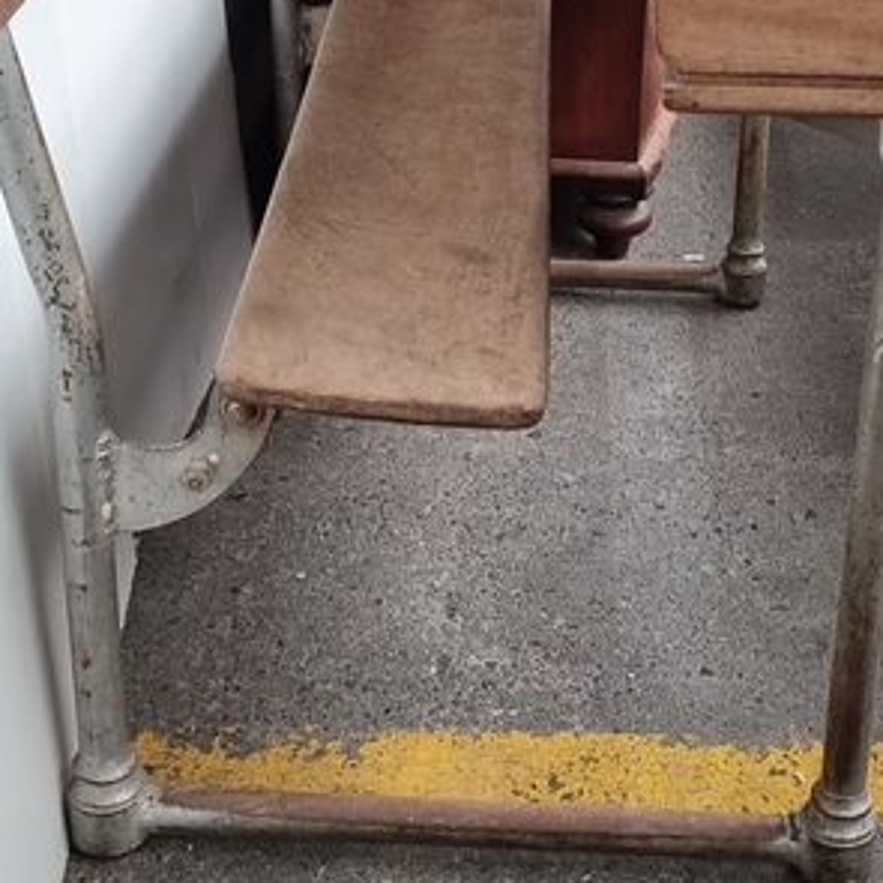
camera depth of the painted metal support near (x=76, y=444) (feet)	5.3
